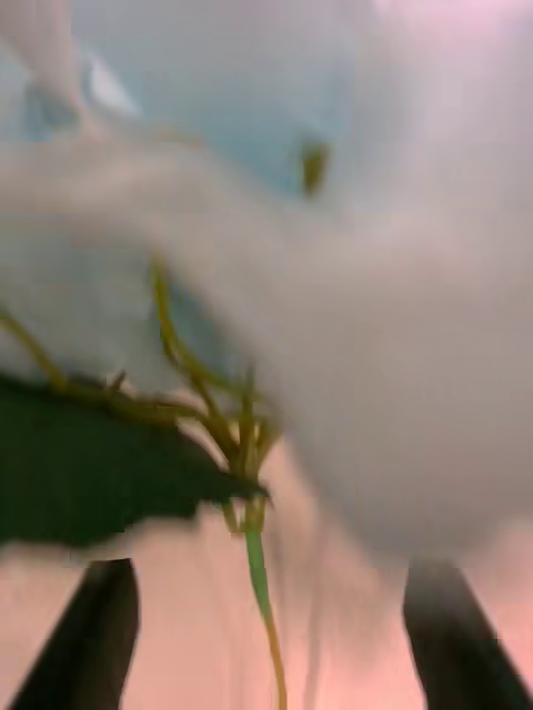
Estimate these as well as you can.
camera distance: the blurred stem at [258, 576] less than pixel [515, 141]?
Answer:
No
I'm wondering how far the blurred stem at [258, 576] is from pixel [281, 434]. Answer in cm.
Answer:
4.9 centimetres
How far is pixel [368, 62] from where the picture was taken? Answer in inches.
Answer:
3.9 inches
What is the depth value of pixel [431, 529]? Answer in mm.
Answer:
122 millimetres
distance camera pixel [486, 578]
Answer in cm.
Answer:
12.1 centimetres
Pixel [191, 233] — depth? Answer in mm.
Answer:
121 millimetres
